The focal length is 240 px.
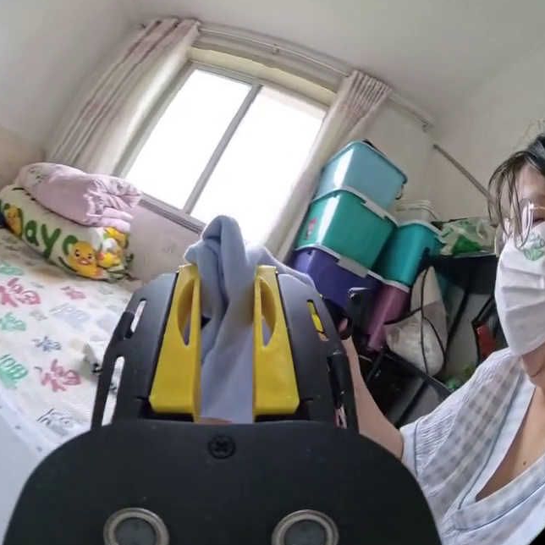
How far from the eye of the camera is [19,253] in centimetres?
85.7

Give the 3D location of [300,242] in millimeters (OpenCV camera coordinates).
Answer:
(187, -199, 1589)

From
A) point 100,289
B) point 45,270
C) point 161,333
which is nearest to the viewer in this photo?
point 161,333

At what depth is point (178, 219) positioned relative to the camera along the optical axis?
6.121 ft

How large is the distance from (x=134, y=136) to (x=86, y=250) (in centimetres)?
151.5

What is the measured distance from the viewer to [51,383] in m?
0.43

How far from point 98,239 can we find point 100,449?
4.946 feet

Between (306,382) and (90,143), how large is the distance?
2.51 m

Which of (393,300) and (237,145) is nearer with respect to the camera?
(393,300)

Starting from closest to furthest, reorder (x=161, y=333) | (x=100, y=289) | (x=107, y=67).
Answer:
(x=161, y=333)
(x=100, y=289)
(x=107, y=67)

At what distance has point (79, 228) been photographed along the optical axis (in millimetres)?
1068

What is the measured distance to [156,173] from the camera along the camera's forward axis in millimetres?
1993

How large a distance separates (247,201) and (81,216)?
1.35 meters

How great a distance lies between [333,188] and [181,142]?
159.9cm

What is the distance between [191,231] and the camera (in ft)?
6.00

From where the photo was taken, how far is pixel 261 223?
79.43 inches

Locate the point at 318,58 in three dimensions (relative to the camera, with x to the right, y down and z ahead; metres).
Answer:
(0.587, -2.140, 1.822)

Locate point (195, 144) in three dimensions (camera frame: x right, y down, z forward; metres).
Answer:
(-0.715, -1.251, 2.010)

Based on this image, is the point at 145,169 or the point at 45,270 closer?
the point at 45,270

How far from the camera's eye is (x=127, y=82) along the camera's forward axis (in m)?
1.53

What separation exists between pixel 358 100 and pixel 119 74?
234.9 centimetres

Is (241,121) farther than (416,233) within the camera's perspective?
Yes

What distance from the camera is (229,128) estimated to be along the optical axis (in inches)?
78.55
